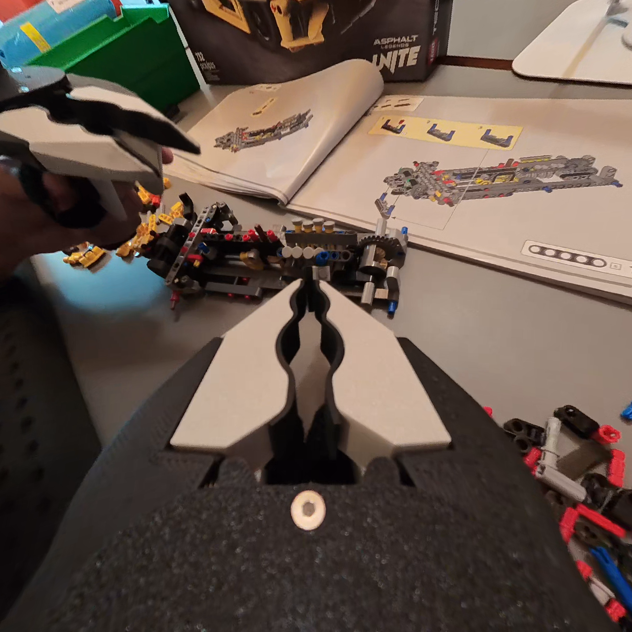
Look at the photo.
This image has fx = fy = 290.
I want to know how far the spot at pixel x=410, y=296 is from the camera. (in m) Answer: Roughly 0.20 m from the viewpoint.
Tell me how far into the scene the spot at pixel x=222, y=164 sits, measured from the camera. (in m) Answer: Close to 0.35 m.
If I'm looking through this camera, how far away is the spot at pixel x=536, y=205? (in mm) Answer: Roughly 205 mm from the viewpoint.
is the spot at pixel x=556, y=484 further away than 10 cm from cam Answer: Yes
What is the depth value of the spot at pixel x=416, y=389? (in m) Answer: Maybe 0.08 m.
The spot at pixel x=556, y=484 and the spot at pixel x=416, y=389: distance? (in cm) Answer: Straight line: 11 cm.
